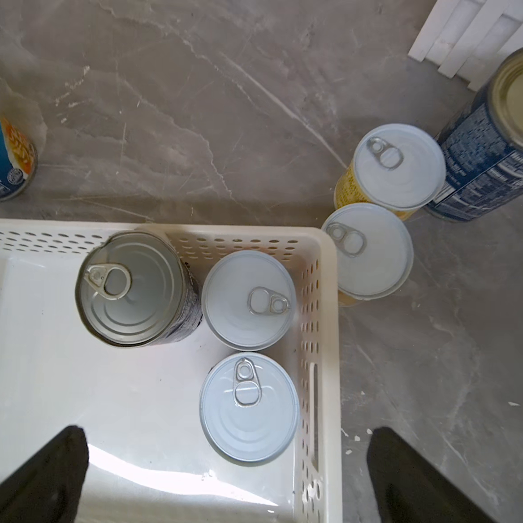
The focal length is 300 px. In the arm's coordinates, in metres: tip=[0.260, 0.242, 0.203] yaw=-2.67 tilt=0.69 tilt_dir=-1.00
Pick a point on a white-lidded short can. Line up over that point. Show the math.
White-lidded short can: at (250, 400)
Going straight down, the gripper lands at: (235, 384)
Offset right in the picture ≈ 0.012 m
Offset up in the picture ≈ -0.010 m
Picture right, in the arm's axes = (cos(yaw), sin(yaw)) = (cos(-2.67), sin(-2.67)) = (-0.891, -0.454)
Picture up, in the arm's axes = (-sin(yaw), cos(yaw)) = (0.454, -0.891)
Move = offset right × picture right + offset up × picture up = 0.012 × (-0.891, -0.454) + (-0.010) × (0.454, -0.891) = (-0.015, 0.003) m
New position = tip + move = (0.260, 0.242) + (-0.015, 0.003) = (0.245, 0.245) m
Distance to move = √((-0.015)² + 0.003²) = 0.015 m
Already lined up (within 0.02 m)? 0.015 < 0.02, so yes
